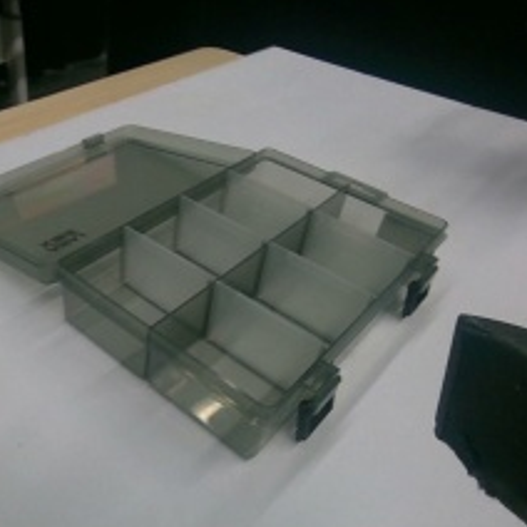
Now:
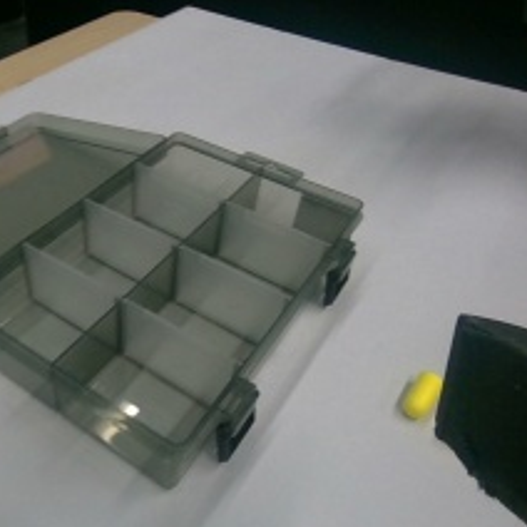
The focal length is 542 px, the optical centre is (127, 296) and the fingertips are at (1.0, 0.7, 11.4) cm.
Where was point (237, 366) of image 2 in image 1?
[322, 350]
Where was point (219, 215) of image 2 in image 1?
[307, 221]
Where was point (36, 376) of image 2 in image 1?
[132, 341]
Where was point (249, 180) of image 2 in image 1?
[335, 195]
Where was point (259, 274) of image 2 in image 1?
[342, 275]
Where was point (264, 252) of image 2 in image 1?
[347, 258]
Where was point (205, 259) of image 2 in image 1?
[292, 256]
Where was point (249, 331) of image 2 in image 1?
[327, 330]
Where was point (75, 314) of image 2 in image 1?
[162, 298]
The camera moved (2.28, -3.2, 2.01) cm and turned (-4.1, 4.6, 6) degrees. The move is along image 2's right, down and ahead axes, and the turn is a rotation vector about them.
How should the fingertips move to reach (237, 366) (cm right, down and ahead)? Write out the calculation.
In image 1: (322, 350)
Lens distortion: small
Corrected for the turn = (322, 350) rotated by (4.1, -4.6, -6) degrees = (276, 292)
Shift in y = 292 - 366 = -74 px
Pixels from centre = 292 - 296 = -4 px
Depth = (focal length · move down - pixels from centre · move ahead) / shift = (542 · (-3.2) - (-4) · 2.01) / (-74) = (-1734.4 - (-8.04)) / (-74) = -1726.36 / (-74) = 23.3 cm
Right of the camera = (x - centre x) · depth / focal length = (237 - 127) · 23.3 / 542 = 4.7 cm
Down from the camera = (y - centre y) · depth / focal length = (366 - 296) · 23.3 / 542 = 3.0 cm
Offset = (right, down, depth) - fingertips = (4.7, 3.0, 23.3) - (1.0, 0.7, 11.4) = (3.7, 2.3, 11.9) cm
Between the fingers? no
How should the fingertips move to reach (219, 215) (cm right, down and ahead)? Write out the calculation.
In image 1: (307, 221)
Lens distortion: small
Corrected for the turn = (307, 221) rotated by (4.1, -4.6, -6) degrees = (251, 167)
Shift in y = 167 - 215 = -48 px
Pixels from centre = 167 - 296 = -129 px
Depth = (focal length · move down - pixels from centre · move ahead) / shift = (542 · (-3.2) - (-129) · 2.01) / (-48) = (-1734.4 - (-259.29)) / (-48) = -1475.11 / (-48) = 30.7 cm
Right of the camera = (x - centre x) · depth / focal length = (219 - 127) · 30.7 / 542 = 5.2 cm
Down from the camera = (y - centre y) · depth / focal length = (215 - 296) · 30.7 / 542 = -4.6 cm
Offset = (right, down, depth) - fingertips = (5.2, -4.6, 30.7) - (1.0, 0.7, 11.4) = (4.2, -5.3, 19.3) cm
Between the fingers? no
